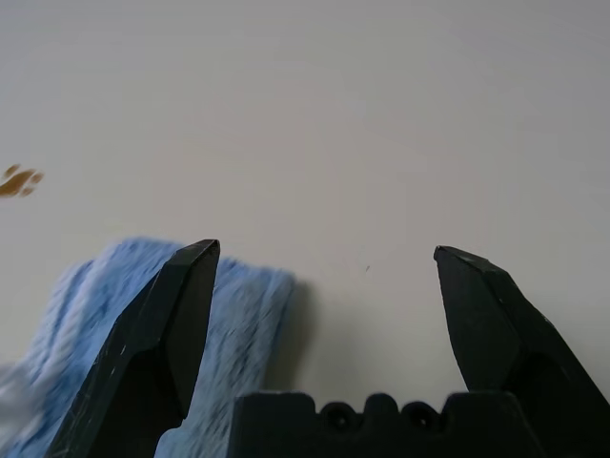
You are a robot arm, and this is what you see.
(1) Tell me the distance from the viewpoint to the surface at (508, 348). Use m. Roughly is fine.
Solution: 0.08 metres
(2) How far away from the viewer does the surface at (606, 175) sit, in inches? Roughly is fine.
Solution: 7 inches
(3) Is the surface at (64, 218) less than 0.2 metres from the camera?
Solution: no
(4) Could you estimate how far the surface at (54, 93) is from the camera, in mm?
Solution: 400 millimetres
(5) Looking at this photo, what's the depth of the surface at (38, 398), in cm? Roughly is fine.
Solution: 14 centimetres
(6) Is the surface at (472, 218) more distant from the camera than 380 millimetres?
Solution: no
